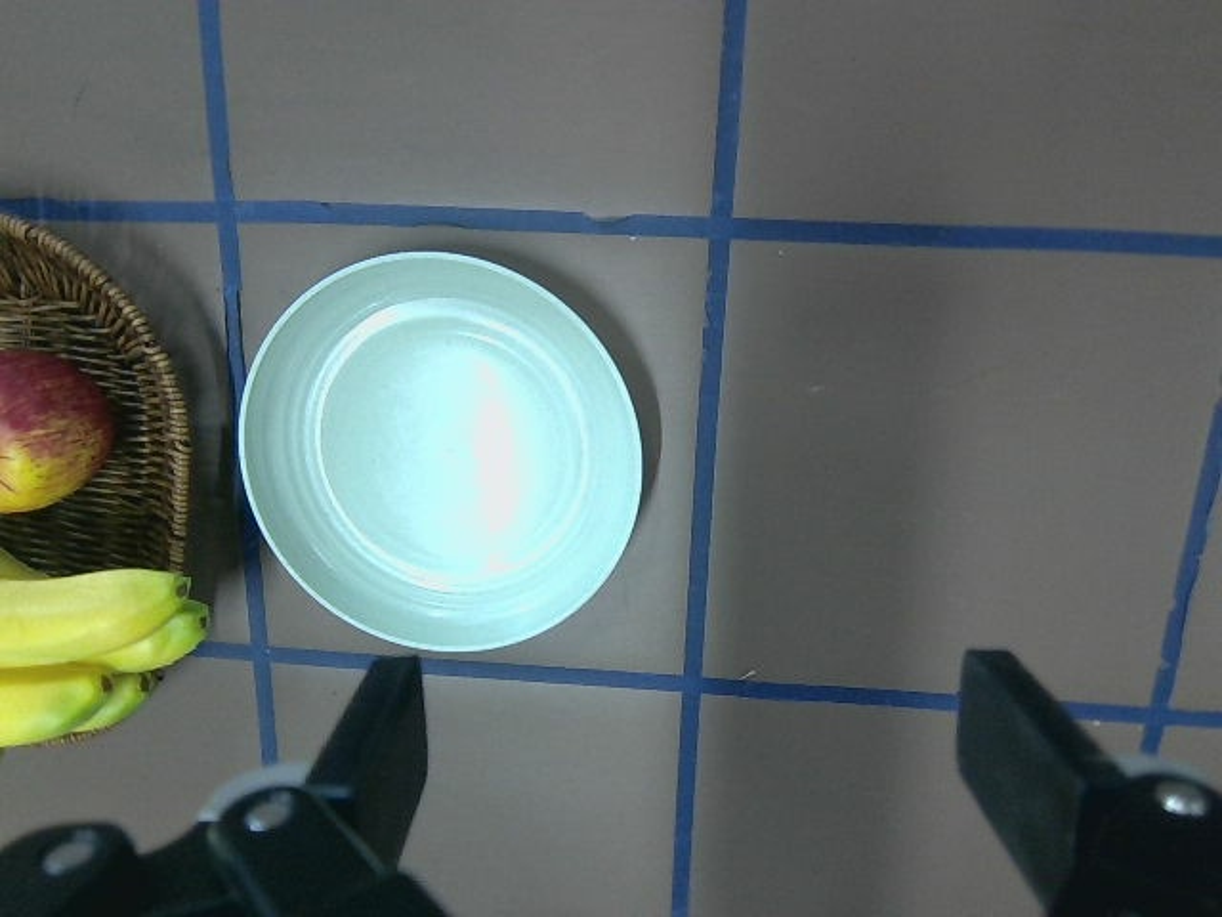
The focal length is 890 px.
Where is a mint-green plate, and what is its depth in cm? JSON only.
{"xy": [442, 449], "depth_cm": 44.2}
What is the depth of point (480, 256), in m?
0.423
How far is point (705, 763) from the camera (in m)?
0.485
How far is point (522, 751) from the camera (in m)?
0.493
